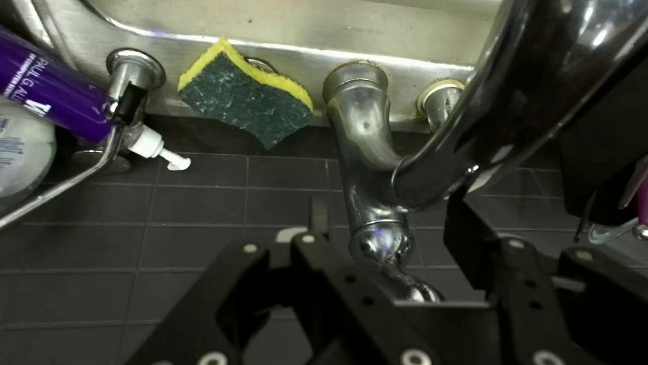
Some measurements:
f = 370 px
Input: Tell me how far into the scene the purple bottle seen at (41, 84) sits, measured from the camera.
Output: approximately 28.3 cm
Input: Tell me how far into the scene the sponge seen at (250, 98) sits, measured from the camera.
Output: approximately 32.6 cm
